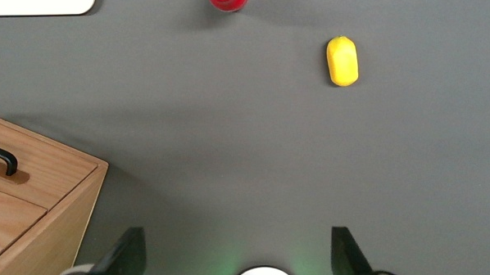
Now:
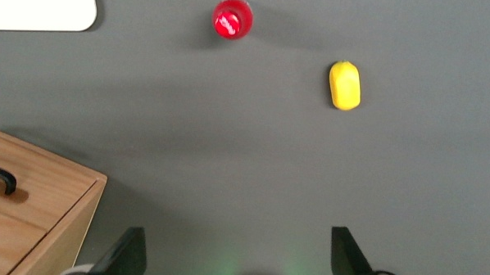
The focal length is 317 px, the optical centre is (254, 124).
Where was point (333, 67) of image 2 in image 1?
[329, 43]
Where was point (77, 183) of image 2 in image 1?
[78, 168]
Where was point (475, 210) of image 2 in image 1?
[481, 189]
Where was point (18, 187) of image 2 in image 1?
[19, 168]
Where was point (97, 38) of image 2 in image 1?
[97, 21]
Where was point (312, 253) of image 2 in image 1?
[317, 238]
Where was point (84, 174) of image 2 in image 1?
[86, 160]
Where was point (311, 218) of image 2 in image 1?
[314, 201]
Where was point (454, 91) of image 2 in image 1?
[452, 65]
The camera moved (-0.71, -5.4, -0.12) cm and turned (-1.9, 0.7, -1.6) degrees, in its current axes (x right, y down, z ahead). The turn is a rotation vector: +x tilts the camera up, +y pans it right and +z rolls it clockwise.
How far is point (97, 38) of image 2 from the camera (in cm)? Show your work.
Same point in image 1: (97, 21)
Lens distortion: small
With the camera's turn undone = (97, 21) rotated by (1.9, -0.7, 1.6) degrees = (93, 4)
Disparity in y = 4 − 38 = -34 px
Pixels from centre = 4 − 124 = -120 px
Depth = (focal length × move down − pixels from centre × move ahead) ÷ disparity = (317 × (-5.4) − (-120) × (-0.12)) ÷ (-34) = (-1711.8 − 14.4) ÷ (-34) = -1726.2 ÷ (-34) = 50.8 cm
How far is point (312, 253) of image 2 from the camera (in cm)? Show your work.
Same point in image 1: (317, 238)
Lens distortion: small
With the camera's turn undone = (317, 238) rotated by (1.9, -0.7, 1.6) degrees = (309, 228)
Disparity in y = 228 − 253 = -25 px
Pixels from centre = 228 − 124 = 104 px
Depth = (focal length × move down − pixels from centre × move ahead) ÷ disparity = (317 × (-5.4) − 104 × (-0.12)) ÷ (-25) = (-1711.8 − (-12.48)) ÷ (-25) = -1699.32 ÷ (-25) = 68.0 cm
